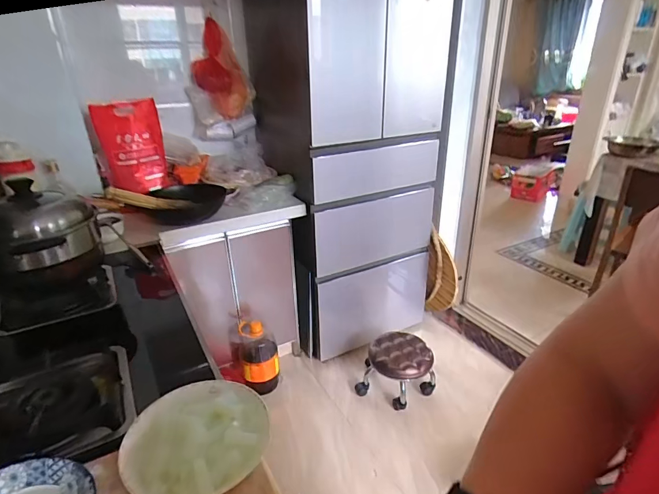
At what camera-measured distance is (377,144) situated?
5.121 feet

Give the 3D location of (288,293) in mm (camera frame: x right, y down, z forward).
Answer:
(-191, 218, 1856)

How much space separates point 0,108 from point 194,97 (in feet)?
2.362

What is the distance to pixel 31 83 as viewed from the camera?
4.383 ft

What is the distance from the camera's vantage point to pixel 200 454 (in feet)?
1.661

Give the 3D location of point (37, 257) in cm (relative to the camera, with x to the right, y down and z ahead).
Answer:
(-66.3, 2.3, 89.9)

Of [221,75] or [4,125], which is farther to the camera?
[221,75]

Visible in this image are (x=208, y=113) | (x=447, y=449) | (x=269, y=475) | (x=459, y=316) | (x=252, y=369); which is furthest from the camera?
(x=459, y=316)

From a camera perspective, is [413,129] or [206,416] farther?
[413,129]

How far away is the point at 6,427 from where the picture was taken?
64.1 centimetres

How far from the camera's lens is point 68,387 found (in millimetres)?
716

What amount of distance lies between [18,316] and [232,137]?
1280 millimetres

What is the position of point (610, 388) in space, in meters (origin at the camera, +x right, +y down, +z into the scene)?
(0.219, 0.110, 0.308)

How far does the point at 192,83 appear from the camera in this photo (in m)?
1.727

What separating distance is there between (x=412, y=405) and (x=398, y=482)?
37.0 centimetres

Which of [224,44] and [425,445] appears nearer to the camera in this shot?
[425,445]

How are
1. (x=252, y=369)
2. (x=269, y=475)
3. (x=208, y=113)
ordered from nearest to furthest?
1. (x=269, y=475)
2. (x=252, y=369)
3. (x=208, y=113)

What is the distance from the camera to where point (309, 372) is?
6.002ft

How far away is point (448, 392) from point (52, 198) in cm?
159.6

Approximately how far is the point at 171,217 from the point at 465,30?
131.8 centimetres

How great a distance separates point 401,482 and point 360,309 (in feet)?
2.834

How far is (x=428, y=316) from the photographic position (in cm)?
217.8

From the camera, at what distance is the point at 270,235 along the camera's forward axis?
166.0 cm
